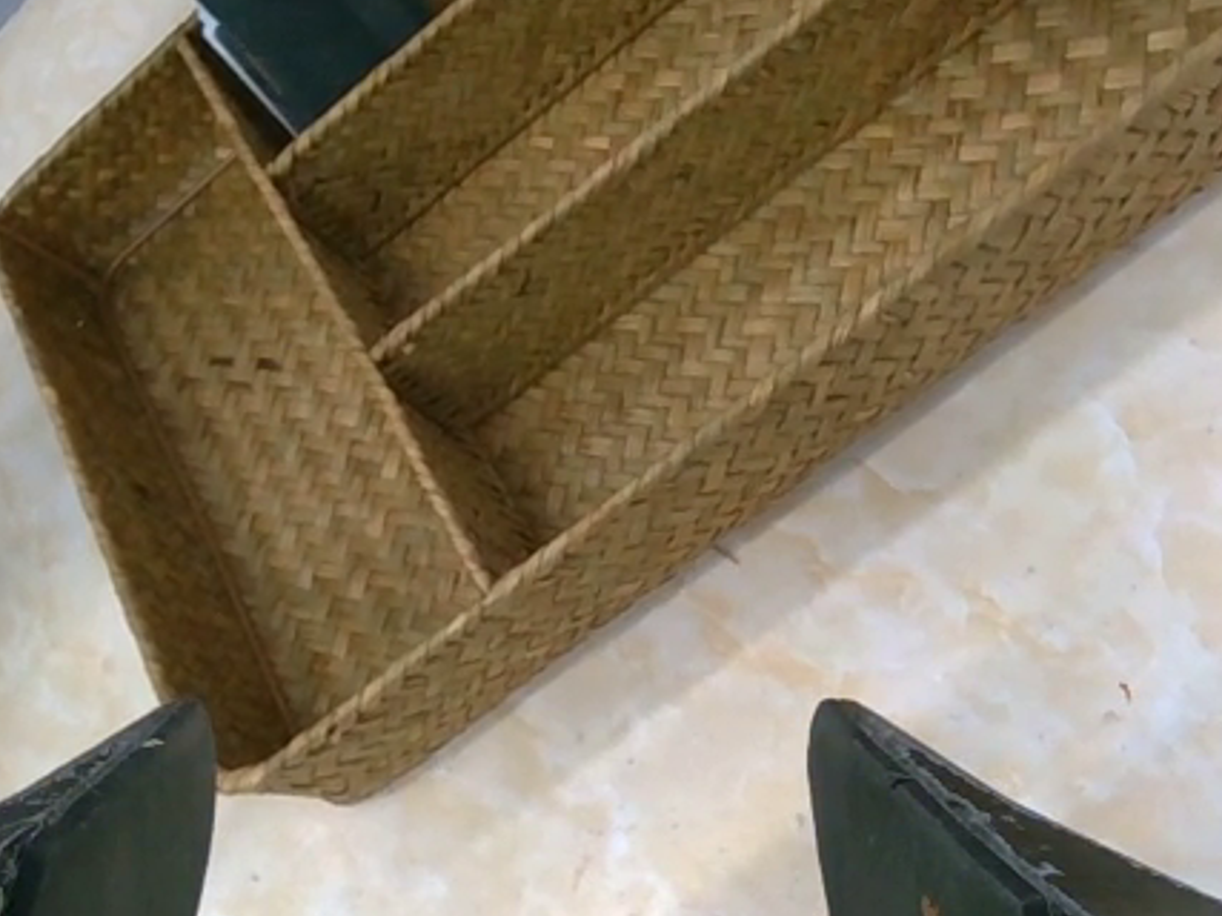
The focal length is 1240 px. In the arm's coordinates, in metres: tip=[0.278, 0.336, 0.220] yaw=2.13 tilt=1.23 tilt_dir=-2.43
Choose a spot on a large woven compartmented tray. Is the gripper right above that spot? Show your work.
Large woven compartmented tray: at (456, 347)
Spot straight below the gripper: (833, 867)
Error right in the picture ~ -0.092 m
Error up in the picture ~ 0.149 m
Picture right, in the arm's axes = (cos(yaw), sin(yaw)) = (cos(2.13), sin(2.13)) = (-0.531, 0.848)
Picture up, in the arm's axes = (-sin(yaw), cos(yaw)) = (-0.848, -0.531)
Move = error right * picture right + error up * picture up = -0.092 * (-0.531, 0.848) + 0.149 * (-0.848, -0.531) = (-0.077, -0.157) m
New position = tip + move = (0.278, 0.336) + (-0.077, -0.157) = (0.201, 0.179) m
Length of the move = sqrt((-0.077)**2 + (-0.157)**2) = 0.175 m
Lined up (within 0.02 m)? 0.175 >= 0.02, so no
